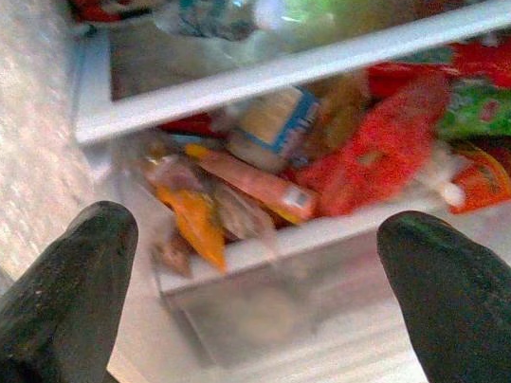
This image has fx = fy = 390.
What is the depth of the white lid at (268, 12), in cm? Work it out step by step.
True size ≈ 2.7 cm
Edge pixels: (253, 12), (283, 12)
Apparent size = 283 - 253 = 30 px
Distance from the camera = focal length · true size / apparent size = 390 · 2.7 / 30 = 35.1 cm
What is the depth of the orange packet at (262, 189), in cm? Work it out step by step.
True size ≈ 14.9 cm
Edge pixels: (199, 162), (314, 212)
Apparent size = √((314 - 199)² + (212 - 162)²) = 125 px
Distance from the camera = focal length · true size / apparent size = 390 · 14.9 / 125 = 46.5 cm
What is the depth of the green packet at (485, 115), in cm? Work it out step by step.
True size ≈ 5.6 cm
Edge pixels: (485, 84), (485, 136)
Apparent size = 136 - 84 = 52 px
Distance from the camera = focal length · true size / apparent size = 390 · 5.6 / 52 = 42.0 cm
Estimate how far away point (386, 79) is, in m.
0.440
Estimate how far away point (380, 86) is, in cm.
44.5
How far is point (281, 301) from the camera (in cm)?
54.8
